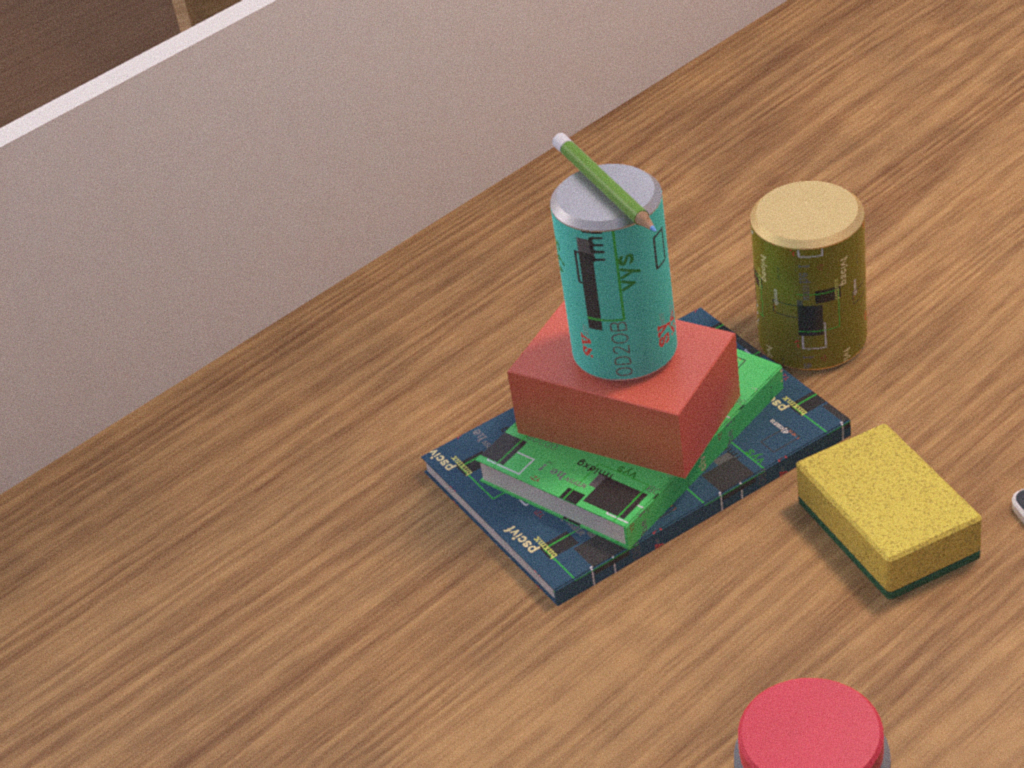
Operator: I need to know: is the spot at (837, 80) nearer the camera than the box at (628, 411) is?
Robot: no
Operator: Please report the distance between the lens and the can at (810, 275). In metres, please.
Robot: 1.24
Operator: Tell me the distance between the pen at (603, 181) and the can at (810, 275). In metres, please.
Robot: 0.19
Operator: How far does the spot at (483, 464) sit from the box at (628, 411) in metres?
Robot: 0.11
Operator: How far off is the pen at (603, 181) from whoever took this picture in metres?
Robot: 1.12
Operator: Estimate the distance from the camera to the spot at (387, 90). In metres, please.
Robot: 1.41
